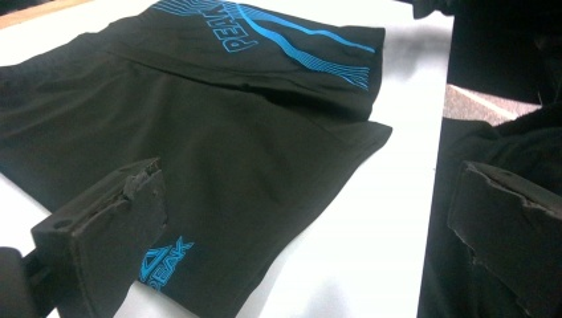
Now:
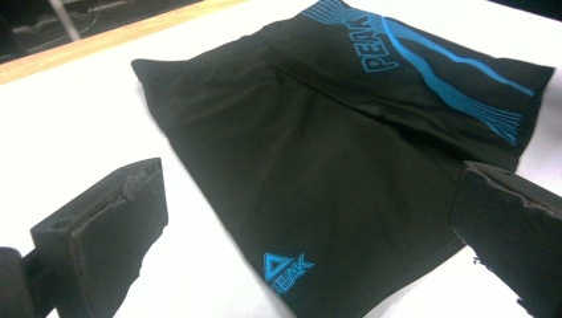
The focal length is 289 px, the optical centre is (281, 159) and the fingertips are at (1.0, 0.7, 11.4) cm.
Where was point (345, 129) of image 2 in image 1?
[212, 105]
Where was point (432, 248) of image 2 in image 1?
[317, 194]
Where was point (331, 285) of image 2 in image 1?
[217, 258]
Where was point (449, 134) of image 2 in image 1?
[311, 89]
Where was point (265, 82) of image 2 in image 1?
[117, 76]
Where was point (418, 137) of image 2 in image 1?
[284, 98]
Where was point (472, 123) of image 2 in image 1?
[330, 79]
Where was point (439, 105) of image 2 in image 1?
[299, 68]
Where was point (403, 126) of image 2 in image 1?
[269, 91]
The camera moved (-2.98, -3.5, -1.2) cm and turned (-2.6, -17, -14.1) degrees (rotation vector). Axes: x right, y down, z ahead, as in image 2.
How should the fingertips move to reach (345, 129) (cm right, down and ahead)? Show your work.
In image 1: (212, 105)
Lens distortion: small
With the camera's turn undone = (212, 105) rotated by (2.6, 17, 14.1) degrees = (315, 88)
Disparity in y = 88 - 129 = -41 px
Pixels from centre = 88 - 159 = -71 px
Depth = (focal length * move down - pixels from centre * move ahead) / disparity = (289 * (-3.5) - (-71) * (-1.2)) / (-41) = (-1011.5 - 85.2) / (-41) = -1096.7 / (-41) = 26.7 cm
Right of the camera = (x - centre x) * depth / focal length = (345 - 281) * 26.7 / 289 = 5.9 cm
Down from the camera = (y - centre y) * depth / focal length = (129 - 159) * 26.7 / 289 = -2.8 cm
From the fingertips = (right, down, depth) - fingertips = (5.9, -2.8, 26.7) - (1.0, 0.7, 11.4) = (4.9, -3.5, 15.3) cm
If I closed now, would that point be between the fingertips? no
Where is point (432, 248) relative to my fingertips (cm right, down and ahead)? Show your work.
In image 1: (317, 194)
Lens distortion: small
With the camera's turn undone = (317, 194) rotated by (2.6, 17, 14.1) degrees = (400, 202)
Disparity in y = 202 - 248 = -46 px
Pixels from centre = 202 - 159 = 43 px
Depth = (focal length * move down - pixels from centre * move ahead) / disparity = (289 * (-3.5) - 43 * (-1.2)) / (-46) = (-1011.5 - (-51.6)) / (-46) = -959.9 / (-46) = 20.9 cm
Right of the camera: about 11.1 cm
Down from the camera: about 6.5 cm
From the fingertips = (right, down, depth) - fingertips = (11.1, 6.5, 20.9) - (1.0, 0.7, 11.4) = (10.1, 5.8, 9.5) cm
If I closed now, would that point be between the fingertips? no
